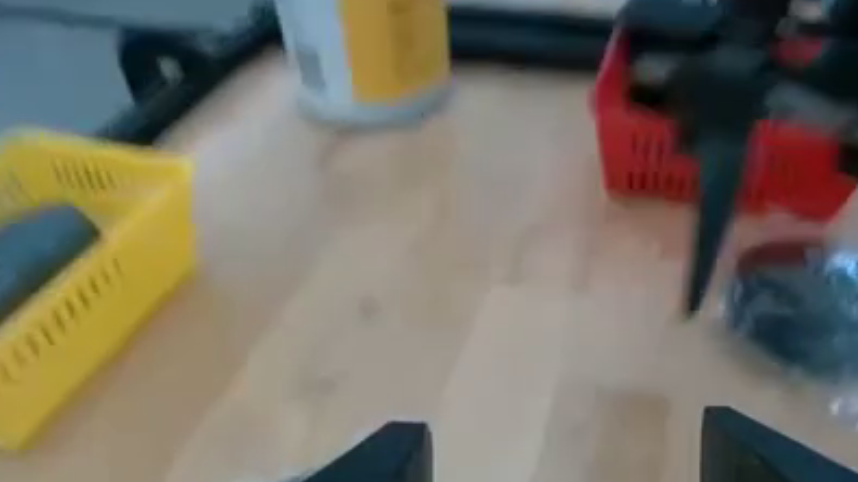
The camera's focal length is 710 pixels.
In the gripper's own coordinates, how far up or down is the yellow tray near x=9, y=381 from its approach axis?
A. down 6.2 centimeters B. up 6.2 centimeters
A. down 6.2 centimeters
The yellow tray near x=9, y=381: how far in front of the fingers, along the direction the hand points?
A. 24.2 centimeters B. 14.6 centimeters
B. 14.6 centimeters
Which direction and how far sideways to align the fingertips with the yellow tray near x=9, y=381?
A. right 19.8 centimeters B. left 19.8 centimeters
B. left 19.8 centimeters
